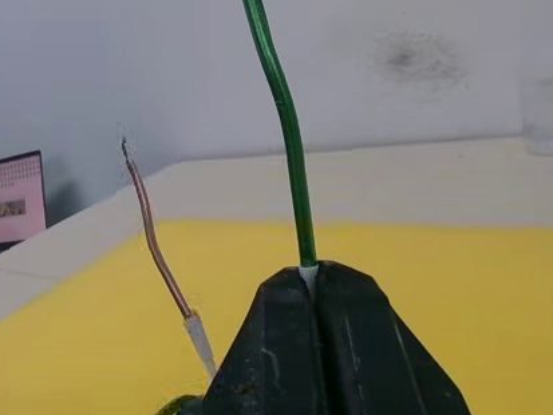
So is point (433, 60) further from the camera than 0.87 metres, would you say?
No
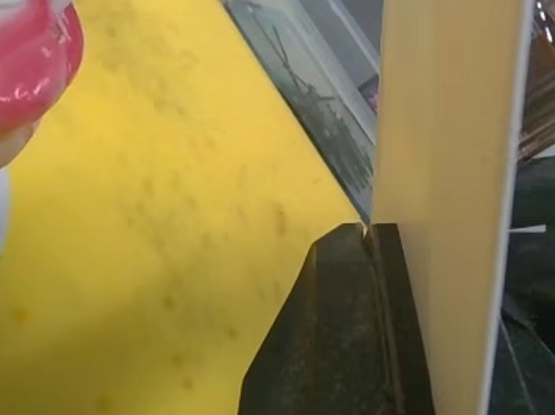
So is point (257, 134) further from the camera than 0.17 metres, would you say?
Yes
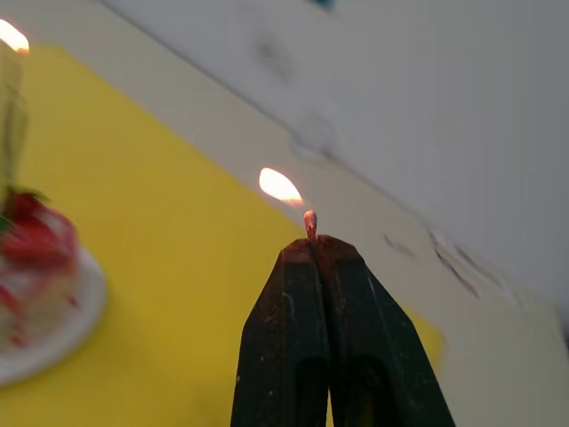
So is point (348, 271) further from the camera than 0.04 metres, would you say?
Yes
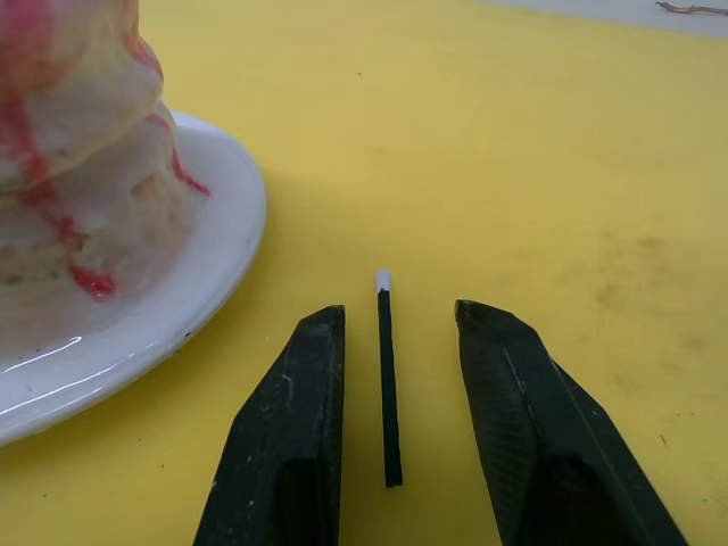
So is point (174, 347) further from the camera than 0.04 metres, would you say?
Yes
